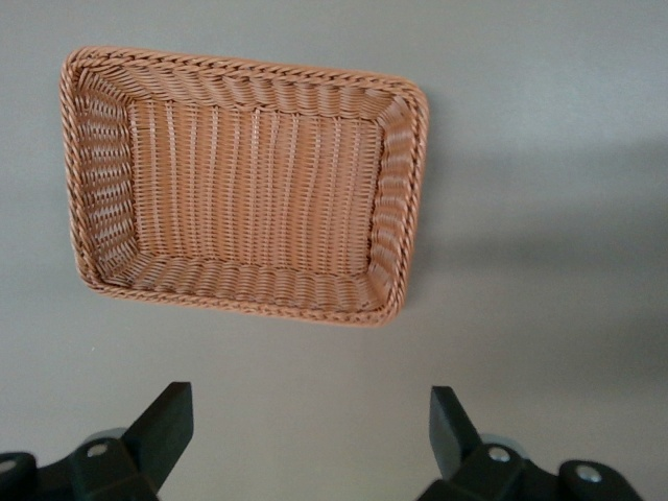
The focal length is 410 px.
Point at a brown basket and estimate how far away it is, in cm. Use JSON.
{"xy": [94, 188], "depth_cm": 41.7}
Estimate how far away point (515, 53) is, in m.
0.405
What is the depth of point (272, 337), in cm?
49.7
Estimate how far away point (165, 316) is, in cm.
49.6
